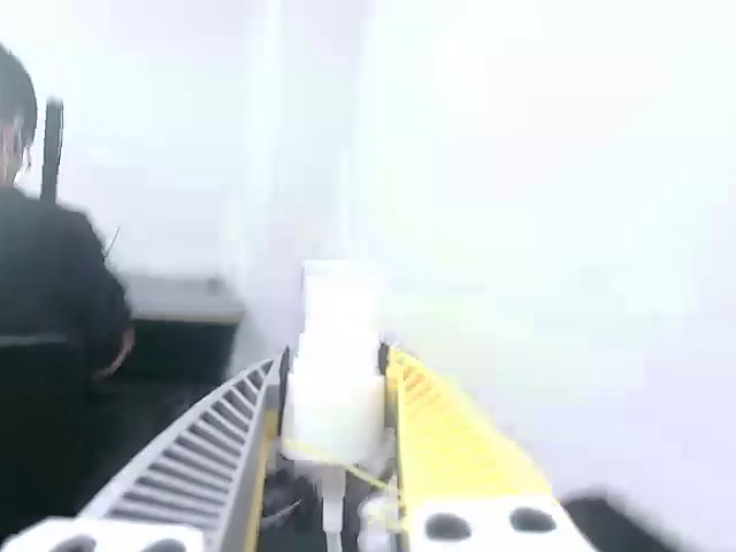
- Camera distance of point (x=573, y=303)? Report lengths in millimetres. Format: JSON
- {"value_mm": 577}
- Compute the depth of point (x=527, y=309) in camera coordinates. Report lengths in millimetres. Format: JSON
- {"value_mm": 626}
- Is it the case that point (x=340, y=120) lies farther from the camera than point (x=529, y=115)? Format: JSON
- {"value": true}
